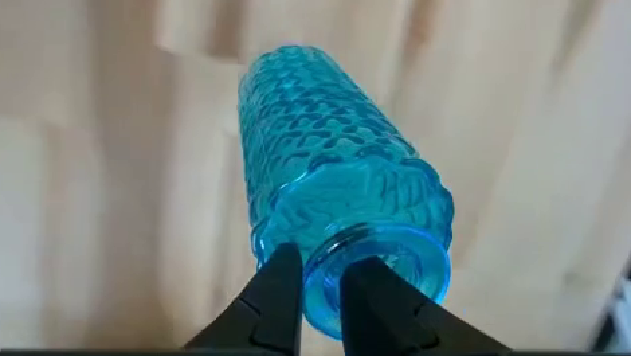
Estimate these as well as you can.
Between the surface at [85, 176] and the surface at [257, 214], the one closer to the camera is the surface at [257, 214].
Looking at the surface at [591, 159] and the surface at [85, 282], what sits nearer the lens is the surface at [85, 282].
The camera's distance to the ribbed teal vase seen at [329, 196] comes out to 103 mm.
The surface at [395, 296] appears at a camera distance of 76 mm.
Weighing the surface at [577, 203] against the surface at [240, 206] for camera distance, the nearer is the surface at [240, 206].
